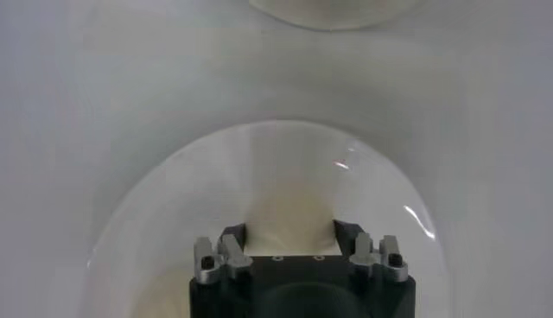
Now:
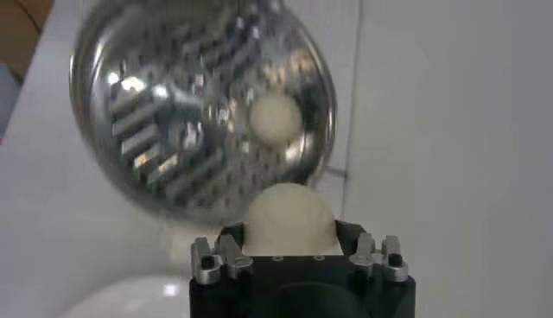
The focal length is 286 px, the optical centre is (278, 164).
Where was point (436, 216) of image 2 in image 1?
out of view
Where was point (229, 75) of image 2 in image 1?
out of view
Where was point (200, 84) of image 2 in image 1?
out of view
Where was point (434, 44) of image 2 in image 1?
out of view
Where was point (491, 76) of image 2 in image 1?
out of view
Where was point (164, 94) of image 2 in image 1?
out of view
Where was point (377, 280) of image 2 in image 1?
on the gripper
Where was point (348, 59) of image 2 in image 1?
out of view
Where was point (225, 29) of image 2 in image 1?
out of view
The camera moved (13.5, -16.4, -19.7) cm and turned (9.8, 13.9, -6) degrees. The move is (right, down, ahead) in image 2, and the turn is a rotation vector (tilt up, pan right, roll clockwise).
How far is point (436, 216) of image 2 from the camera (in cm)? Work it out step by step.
Same point in image 1: out of view, so can't triangulate
Estimated depth ~ 45.1 cm
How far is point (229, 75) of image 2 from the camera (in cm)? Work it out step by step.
Same point in image 1: out of view, so can't triangulate
Estimated depth ~ 40.0 cm
